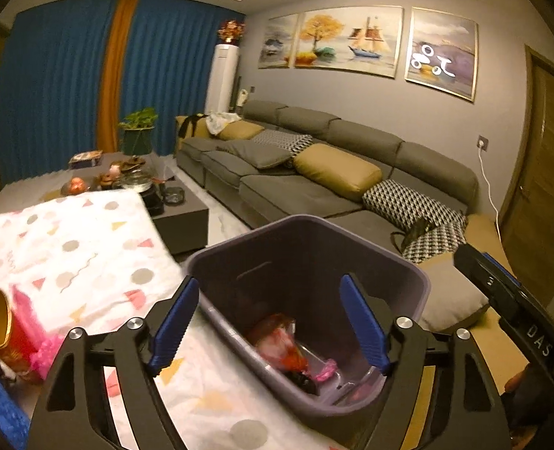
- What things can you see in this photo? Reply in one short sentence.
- I can see a dark plastic bin with a few items in it, a patterned tablecloth, a low table, a sofa with cushions, a potted plant, curtains, wall pictures and black gripper fingers with blue pads.
- Depth to point [402, 66], please.
- 4.3ft
- Guess how far the low coffee table located at [183, 210] is from the lens.
- 2.9ft
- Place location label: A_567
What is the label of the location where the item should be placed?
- A_567
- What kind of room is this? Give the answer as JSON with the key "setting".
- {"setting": "living room"}
- How far away from the viewer does point [356, 156] sit?
- 5.5ft
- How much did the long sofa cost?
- The photo can't show what the sofa cost, so I can't tell.
